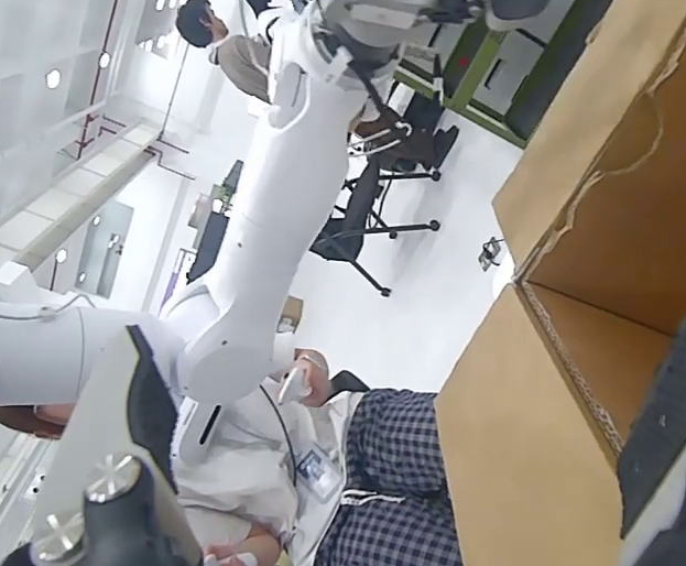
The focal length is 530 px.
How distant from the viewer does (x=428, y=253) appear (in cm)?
271.0

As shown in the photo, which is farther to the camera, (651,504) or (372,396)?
(372,396)

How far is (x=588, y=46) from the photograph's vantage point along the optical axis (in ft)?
1.165

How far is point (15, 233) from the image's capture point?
18.475 ft

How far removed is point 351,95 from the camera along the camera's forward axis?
425 mm

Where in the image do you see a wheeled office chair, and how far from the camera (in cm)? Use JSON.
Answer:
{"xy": [371, 224], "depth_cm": 308.8}

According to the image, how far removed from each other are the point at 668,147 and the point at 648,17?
81mm

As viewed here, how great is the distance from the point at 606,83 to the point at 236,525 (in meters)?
0.971

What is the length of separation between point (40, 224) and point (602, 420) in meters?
6.354

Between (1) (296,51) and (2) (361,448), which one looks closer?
(1) (296,51)

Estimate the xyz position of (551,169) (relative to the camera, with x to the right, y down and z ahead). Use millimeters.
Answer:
(143, -80, 352)

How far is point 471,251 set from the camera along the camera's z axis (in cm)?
226.7

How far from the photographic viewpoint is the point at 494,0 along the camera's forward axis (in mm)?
295

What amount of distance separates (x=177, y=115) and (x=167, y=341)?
595.7cm

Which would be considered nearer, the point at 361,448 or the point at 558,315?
the point at 558,315

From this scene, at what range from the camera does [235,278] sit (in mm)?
511

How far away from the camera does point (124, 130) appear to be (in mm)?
6182

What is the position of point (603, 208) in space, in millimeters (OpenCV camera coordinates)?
(165, -48, 317)
